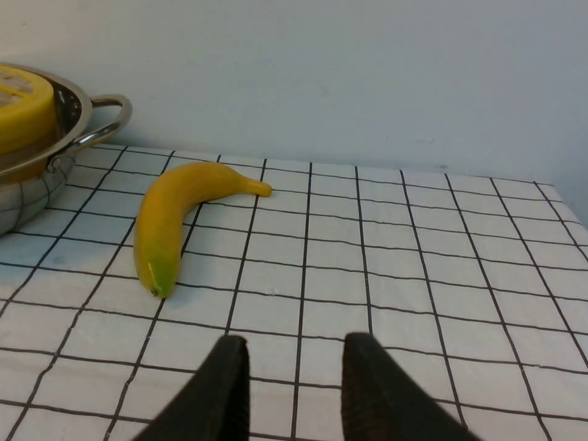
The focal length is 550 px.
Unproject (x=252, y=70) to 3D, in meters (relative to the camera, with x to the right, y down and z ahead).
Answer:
(-0.041, -0.149, 0.552)

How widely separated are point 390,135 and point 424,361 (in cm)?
29.1

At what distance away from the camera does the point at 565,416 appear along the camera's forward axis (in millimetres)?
332

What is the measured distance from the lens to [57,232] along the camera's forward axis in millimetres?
443

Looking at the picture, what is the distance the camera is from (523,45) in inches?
21.01

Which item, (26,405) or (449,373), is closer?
(26,405)

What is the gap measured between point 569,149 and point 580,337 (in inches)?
10.51

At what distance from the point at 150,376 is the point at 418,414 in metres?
0.27

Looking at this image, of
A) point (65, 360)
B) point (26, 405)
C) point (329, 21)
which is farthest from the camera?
point (329, 21)

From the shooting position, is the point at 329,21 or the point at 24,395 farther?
the point at 329,21

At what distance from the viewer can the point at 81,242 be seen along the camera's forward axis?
435 millimetres

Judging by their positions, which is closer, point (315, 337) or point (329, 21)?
point (315, 337)

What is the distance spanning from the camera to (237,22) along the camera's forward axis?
527 millimetres

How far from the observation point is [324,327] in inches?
14.83

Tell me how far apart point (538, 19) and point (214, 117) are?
0.32 m

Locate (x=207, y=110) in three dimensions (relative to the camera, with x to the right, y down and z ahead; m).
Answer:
(-0.090, -0.114, 0.577)

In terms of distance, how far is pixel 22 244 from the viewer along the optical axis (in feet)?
1.39

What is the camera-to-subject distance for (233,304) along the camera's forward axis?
38.8 cm

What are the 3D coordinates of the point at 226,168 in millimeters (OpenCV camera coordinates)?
(-62, -49, 516)

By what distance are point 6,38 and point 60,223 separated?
21.9 cm

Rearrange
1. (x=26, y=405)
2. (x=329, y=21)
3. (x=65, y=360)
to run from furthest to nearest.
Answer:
(x=329, y=21) > (x=65, y=360) > (x=26, y=405)

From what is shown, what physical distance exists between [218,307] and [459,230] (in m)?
0.24

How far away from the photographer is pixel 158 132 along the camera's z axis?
592 millimetres
